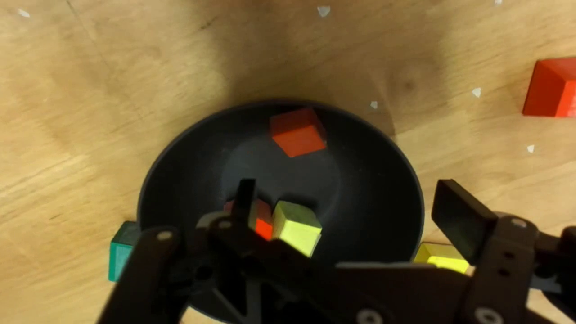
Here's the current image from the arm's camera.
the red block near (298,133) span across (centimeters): 3.2
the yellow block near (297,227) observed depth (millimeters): 232
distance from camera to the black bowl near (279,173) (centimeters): 25.2
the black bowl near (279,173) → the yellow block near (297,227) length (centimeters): 4.5
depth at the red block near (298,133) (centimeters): 20.1
